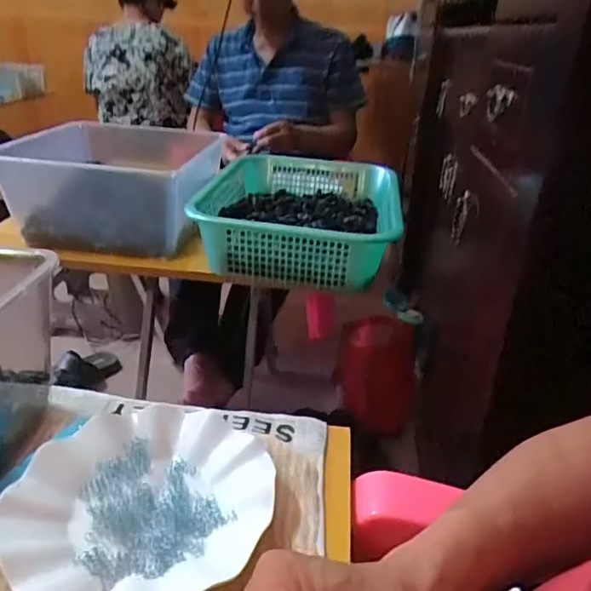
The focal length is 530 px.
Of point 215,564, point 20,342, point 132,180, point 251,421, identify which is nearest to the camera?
point 215,564

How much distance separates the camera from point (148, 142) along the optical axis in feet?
3.396

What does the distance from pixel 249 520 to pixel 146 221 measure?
54.9 centimetres

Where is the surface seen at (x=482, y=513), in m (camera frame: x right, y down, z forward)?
(0.117, 0.137, 0.334)

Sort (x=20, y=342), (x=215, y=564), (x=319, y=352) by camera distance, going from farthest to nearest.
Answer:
(x=319, y=352)
(x=20, y=342)
(x=215, y=564)

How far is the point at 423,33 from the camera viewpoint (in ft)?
6.028

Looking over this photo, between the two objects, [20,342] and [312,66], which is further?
[312,66]

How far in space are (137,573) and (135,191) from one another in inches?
20.77

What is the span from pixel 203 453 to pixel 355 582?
0.664 ft

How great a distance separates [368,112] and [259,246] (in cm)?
140.7

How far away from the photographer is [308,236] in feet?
2.313

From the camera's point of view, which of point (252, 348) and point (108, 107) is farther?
point (108, 107)

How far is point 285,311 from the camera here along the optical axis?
4.314ft

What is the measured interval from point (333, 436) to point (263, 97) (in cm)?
131.5

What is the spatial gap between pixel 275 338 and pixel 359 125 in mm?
963

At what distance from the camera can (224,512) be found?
38.6 centimetres

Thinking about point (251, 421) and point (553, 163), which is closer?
point (251, 421)

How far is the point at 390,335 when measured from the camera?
4.246 ft

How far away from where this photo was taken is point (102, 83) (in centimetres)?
170.9

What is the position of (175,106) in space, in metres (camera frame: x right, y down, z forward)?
(-0.382, -0.600, 1.689)

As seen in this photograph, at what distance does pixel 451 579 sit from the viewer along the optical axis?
0.292 m

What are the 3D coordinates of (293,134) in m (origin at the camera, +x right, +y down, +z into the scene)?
(-0.006, -0.449, 1.491)

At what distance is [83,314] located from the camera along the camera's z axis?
1.472 meters
